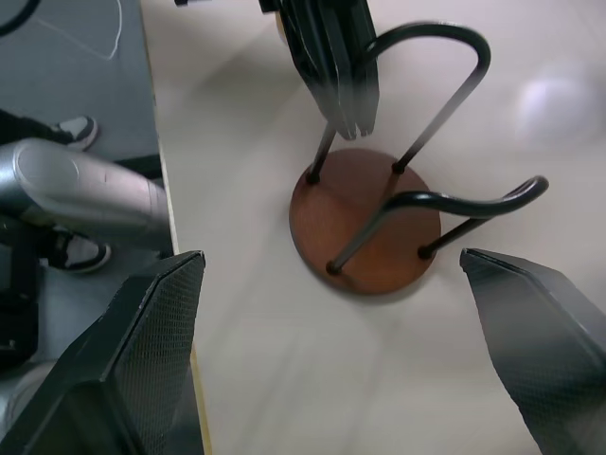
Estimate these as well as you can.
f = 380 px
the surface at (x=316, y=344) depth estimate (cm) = 22.9
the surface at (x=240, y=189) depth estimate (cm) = 26.3
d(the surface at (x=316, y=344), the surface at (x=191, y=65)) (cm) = 23.7
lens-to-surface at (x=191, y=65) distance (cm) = 30.2
